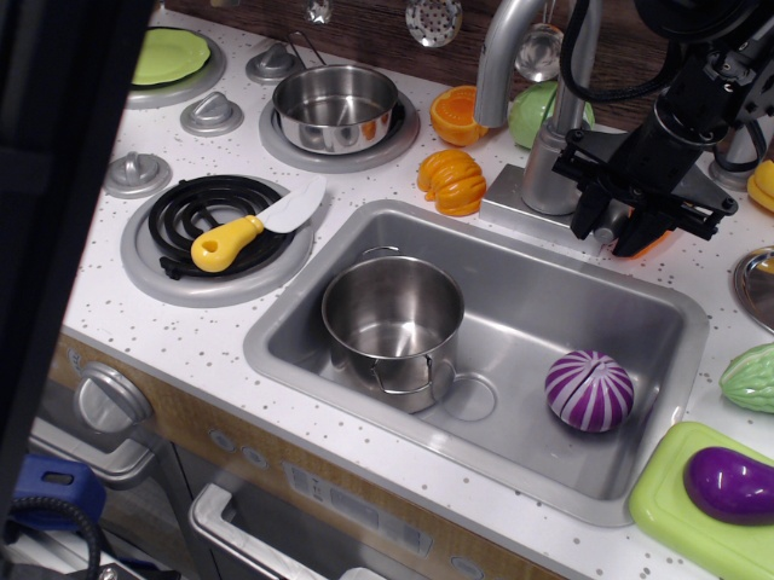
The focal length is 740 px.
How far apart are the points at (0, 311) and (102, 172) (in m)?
0.034
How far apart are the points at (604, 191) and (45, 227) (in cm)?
34.9
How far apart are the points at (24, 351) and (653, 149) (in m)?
0.338
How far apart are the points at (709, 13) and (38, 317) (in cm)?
24.2
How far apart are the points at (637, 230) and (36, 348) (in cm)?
38.4
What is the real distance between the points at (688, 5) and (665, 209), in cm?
19.4
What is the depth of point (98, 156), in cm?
13.9
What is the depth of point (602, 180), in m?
0.430
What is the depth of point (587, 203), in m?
0.441
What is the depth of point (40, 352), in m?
0.156
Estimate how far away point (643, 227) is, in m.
0.444
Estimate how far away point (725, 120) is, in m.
0.367
